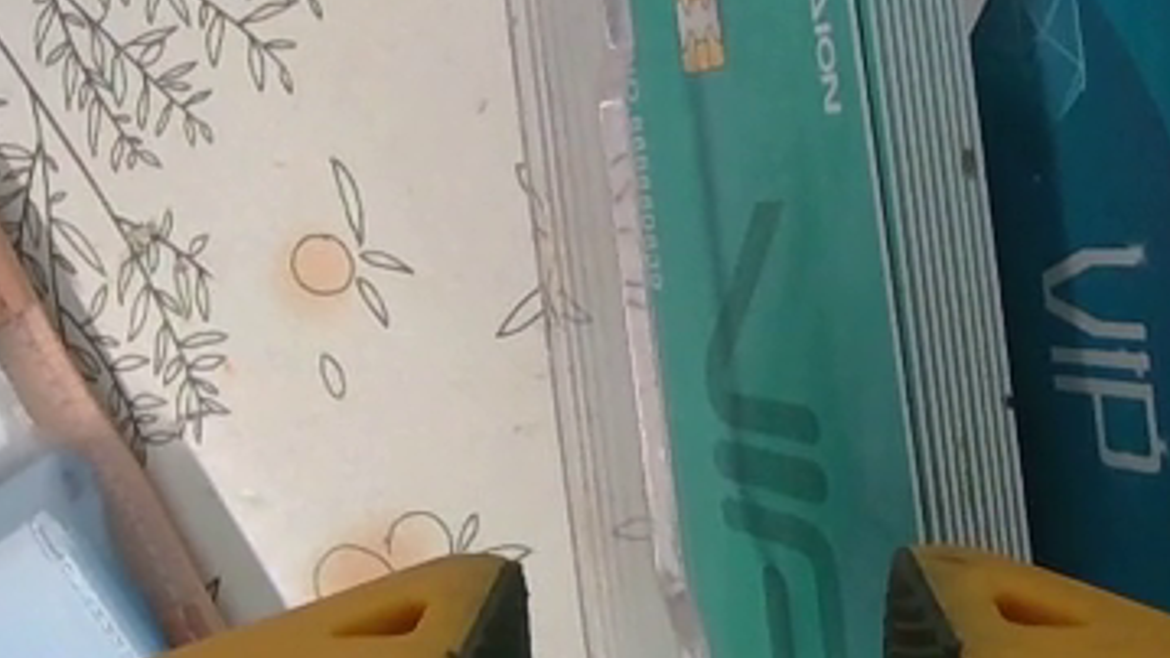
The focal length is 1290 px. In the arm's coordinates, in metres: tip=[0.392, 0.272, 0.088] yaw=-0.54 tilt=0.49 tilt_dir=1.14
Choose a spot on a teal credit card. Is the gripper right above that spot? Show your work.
Teal credit card: pixel (751, 109)
Spot straight below the gripper: (731, 481)
Offset right in the picture ≈ 0.003 m
Offset up in the picture ≈ 0.039 m
Picture right, in the arm's axes = (cos(yaw), sin(yaw)) = (cos(-0.54), sin(-0.54)) = (0.858, -0.514)
Picture up, in the arm's axes = (-sin(yaw), cos(yaw)) = (0.514, 0.858)
Move = offset right · picture right + offset up · picture up = 0.003 · (0.858, -0.514) + 0.039 · (0.514, 0.858) = (0.023, 0.032) m
Goal = tip + move = (0.392, 0.272) + (0.023, 0.032) = (0.415, 0.304) m
Length of the move = √(0.023² + 0.032²) = 0.039 m
Lined up (within 0.02 m)? 0.039 ≥ 0.02, so no
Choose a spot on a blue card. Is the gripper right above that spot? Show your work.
Blue card: pixel (1142, 50)
Spot straight below the gripper: (731, 481)
Offset right in the picture ≈ 0.037 m
Offset up in the picture ≈ 0.043 m
Picture right, in the arm's axes = (cos(yaw), sin(yaw)) = (cos(-0.54), sin(-0.54)) = (0.858, -0.514)
Picture up, in the arm's axes = (-sin(yaw), cos(yaw)) = (0.514, 0.858)
Move = offset right · picture right + offset up · picture up = 0.037 · (0.858, -0.514) + 0.043 · (0.514, 0.858) = (0.054, 0.018) m
Goal = tip + move = (0.392, 0.272) + (0.054, 0.018) = (0.446, 0.290) m
Length of the move = √(0.054² + 0.018²) = 0.057 m
Lined up (within 0.02 m)? 0.057 ≥ 0.02, so no
